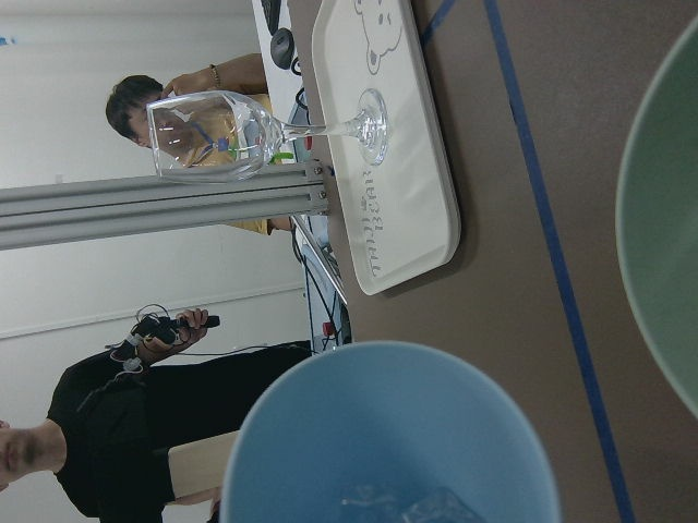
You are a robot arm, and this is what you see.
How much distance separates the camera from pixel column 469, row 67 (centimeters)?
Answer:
32 cm
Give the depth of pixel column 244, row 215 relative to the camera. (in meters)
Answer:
0.61 m
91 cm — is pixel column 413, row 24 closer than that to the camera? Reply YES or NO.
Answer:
YES
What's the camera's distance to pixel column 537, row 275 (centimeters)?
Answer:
29 cm
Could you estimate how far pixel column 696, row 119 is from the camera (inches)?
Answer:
6 in
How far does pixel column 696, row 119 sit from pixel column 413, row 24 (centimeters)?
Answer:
26 cm
